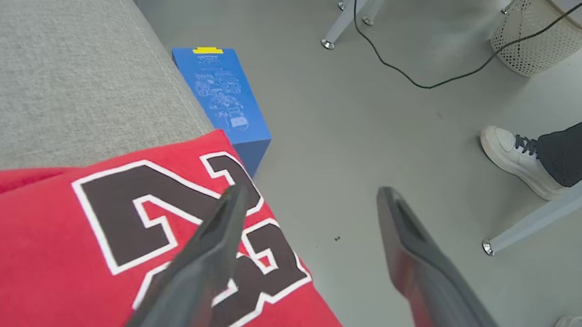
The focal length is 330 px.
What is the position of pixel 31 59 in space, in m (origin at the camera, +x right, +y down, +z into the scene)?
(-0.166, -0.067, 0.209)

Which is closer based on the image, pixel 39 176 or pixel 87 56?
pixel 39 176

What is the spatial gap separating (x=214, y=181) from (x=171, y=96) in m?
0.101

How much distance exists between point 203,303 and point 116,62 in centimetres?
22.8

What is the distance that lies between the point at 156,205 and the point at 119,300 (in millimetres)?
47

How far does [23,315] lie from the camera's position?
0.129m

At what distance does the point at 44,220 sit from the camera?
0.490 ft

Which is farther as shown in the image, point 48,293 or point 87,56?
point 87,56

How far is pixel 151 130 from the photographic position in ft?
0.740

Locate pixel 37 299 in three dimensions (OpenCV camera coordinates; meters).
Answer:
(-0.104, 0.056, 0.133)

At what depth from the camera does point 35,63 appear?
0.684ft

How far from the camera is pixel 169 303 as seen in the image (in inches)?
2.63

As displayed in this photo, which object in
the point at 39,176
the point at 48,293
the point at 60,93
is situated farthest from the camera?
the point at 60,93

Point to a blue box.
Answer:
[223, 103]

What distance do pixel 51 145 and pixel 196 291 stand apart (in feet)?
0.538

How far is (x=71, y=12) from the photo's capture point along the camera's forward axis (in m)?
0.247

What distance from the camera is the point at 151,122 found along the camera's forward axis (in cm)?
23.0

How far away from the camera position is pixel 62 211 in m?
0.154
